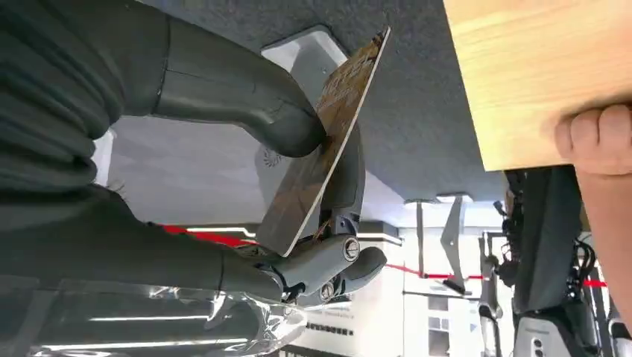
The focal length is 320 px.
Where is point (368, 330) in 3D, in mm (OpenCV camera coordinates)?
(768, 2228, 4760)

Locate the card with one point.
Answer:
[321, 148]

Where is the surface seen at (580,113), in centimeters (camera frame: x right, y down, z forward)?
(28.6, -7.3, 34.7)

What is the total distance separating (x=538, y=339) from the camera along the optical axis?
4.709ft

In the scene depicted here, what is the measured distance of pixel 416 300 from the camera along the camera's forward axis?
540.2cm

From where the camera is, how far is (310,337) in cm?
511.3

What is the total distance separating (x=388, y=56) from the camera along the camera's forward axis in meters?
1.398

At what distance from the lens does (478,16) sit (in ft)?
0.781

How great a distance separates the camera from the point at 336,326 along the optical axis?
4.976 metres

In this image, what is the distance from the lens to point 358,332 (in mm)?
4816

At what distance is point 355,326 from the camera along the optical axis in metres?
4.859
